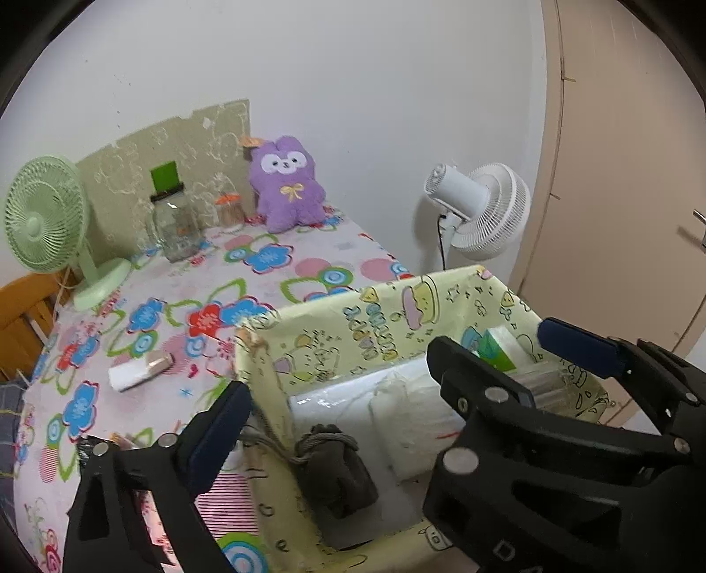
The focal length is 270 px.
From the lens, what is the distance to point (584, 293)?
0.790 metres

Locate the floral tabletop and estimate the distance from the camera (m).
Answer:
[274, 269], 0.394 m

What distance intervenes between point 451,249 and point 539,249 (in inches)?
17.25

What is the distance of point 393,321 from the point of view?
7.98 inches

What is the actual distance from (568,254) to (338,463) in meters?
1.145

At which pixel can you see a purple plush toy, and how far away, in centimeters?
(287, 185), 46.8 centimeters

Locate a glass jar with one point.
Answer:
(174, 229)

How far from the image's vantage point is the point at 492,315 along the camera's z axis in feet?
0.656

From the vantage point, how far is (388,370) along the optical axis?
0.233 meters

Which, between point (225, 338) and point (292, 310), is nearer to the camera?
point (292, 310)

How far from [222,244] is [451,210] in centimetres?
55.2

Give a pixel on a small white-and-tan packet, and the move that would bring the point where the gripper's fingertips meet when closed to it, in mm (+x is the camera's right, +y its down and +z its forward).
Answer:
[141, 370], offset (-236, 34, 94)

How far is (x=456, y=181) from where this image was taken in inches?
22.55

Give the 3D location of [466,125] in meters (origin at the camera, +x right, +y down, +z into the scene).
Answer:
(0.343, -0.571, 0.655)

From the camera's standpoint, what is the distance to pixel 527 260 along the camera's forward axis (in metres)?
1.052

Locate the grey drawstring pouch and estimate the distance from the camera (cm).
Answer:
(336, 467), 12.9 cm

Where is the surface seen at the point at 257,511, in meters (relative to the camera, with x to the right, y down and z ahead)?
(-0.038, 0.079, 0.079)

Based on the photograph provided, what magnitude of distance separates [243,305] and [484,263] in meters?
1.068

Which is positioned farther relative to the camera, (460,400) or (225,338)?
(225,338)

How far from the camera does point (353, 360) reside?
0.210m

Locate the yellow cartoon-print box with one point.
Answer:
(388,335)

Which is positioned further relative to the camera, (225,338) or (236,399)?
(225,338)

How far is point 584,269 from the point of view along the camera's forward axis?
0.767 m
